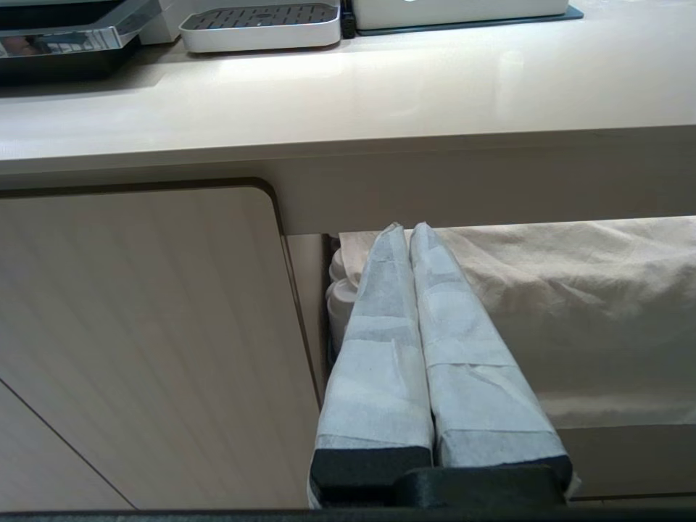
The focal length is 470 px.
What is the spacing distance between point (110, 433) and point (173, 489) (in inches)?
8.56

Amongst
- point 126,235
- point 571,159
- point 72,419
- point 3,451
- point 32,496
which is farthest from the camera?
point 32,496

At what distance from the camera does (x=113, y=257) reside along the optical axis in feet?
1.572

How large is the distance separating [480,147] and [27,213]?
0.417 metres

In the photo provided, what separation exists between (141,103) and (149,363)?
1.037 feet

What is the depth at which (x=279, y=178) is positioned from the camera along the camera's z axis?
42.6 centimetres

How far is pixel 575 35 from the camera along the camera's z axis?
55.3 cm

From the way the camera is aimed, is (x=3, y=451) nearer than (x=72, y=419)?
No

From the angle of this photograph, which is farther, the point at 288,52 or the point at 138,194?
the point at 288,52

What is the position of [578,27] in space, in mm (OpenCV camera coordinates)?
(288, -292, 575)

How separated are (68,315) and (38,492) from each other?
0.574 m

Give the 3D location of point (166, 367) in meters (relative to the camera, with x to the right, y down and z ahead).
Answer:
(-0.232, 0.136, 0.609)

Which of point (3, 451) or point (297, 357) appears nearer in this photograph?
point (297, 357)

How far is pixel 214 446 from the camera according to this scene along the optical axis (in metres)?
0.758

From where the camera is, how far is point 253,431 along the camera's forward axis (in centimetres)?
71.8

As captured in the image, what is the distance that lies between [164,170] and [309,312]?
10.22 inches

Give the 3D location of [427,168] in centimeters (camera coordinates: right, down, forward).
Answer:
(7.0, -8.2, 41.5)

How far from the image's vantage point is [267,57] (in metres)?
0.553

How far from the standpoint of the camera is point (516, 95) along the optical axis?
1.446ft

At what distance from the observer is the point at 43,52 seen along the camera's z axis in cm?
48.7

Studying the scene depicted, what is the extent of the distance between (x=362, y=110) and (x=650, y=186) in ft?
0.914

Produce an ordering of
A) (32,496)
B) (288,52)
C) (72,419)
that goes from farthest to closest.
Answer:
1. (32,496)
2. (72,419)
3. (288,52)

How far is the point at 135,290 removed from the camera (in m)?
0.511
